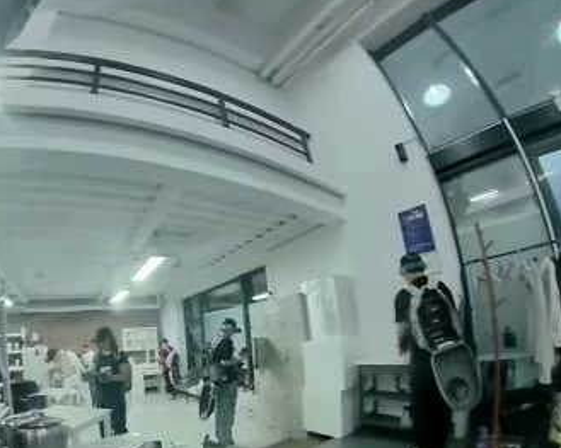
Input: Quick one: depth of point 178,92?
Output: approx. 250.1 cm
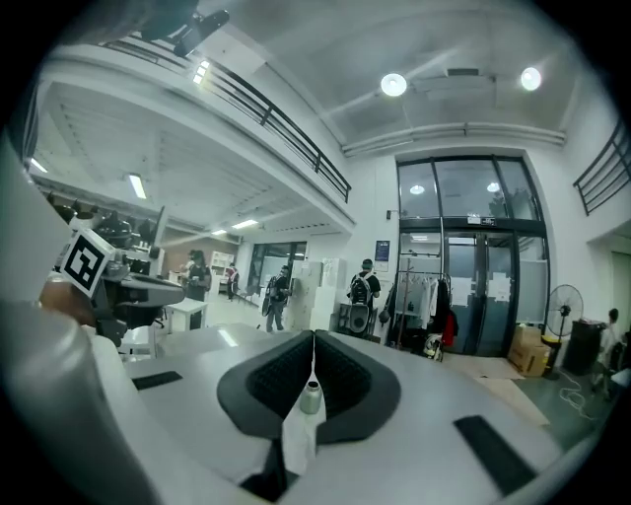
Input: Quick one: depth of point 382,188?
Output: approx. 325.2 cm
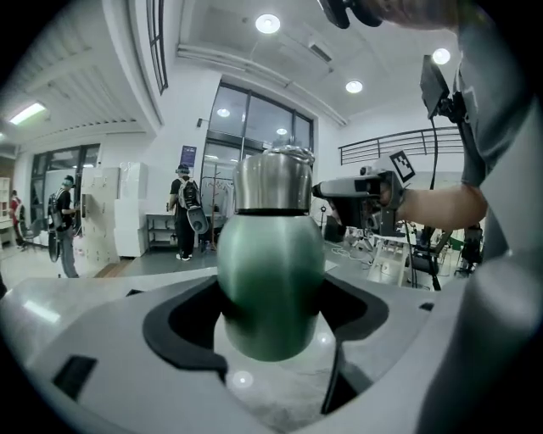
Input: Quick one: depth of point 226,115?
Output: approx. 277.5 cm
